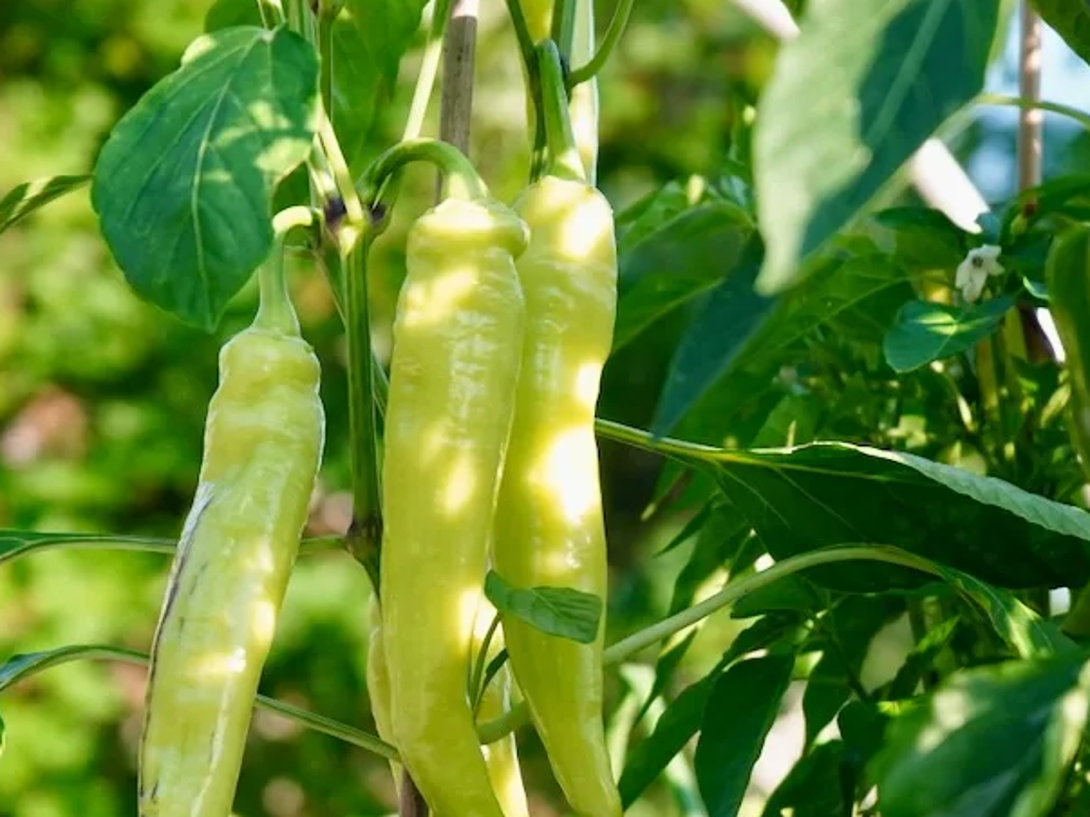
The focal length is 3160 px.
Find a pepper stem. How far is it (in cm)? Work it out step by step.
Location: (557, 120)
Edge pixels: (548, 38), (564, 178)
Size in the image = √((564 - 548)² + (178 - 38)²) = 141 px
Real size ≈ 3.0 cm
Depth = focal length · real size / size in the image = 3160 · 3.0 / 141 = 67.2 cm
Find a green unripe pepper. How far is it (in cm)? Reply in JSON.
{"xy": [445, 503], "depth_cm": 63.8}
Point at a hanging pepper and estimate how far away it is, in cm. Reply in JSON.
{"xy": [559, 460], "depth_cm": 65.8}
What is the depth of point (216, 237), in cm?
58.2
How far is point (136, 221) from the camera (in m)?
0.59
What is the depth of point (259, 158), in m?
0.59
